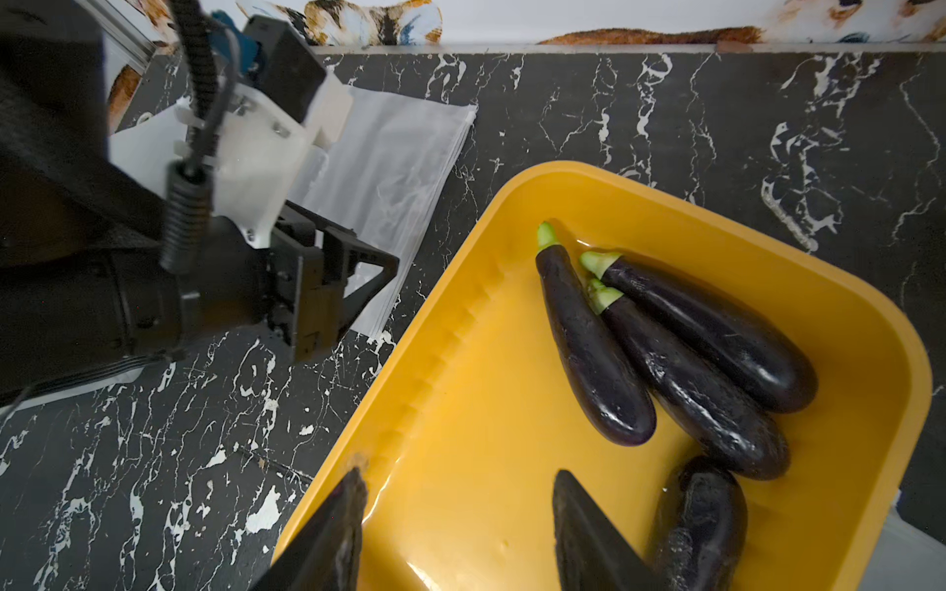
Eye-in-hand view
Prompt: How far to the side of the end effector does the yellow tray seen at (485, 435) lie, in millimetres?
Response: From here, 19 millimetres to the right.

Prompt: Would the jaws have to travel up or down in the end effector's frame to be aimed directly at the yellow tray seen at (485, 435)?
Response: In gripper coordinates, the vertical direction toward the yellow tray seen at (485, 435) is down.

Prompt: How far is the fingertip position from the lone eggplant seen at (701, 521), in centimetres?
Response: It measures 18.5 centimetres.

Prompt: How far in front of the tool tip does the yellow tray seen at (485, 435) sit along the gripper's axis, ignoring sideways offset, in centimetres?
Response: About 12.9 centimetres.

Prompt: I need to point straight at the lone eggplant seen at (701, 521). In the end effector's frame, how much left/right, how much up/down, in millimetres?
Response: You'd move 140 millimetres to the right and 106 millimetres down.

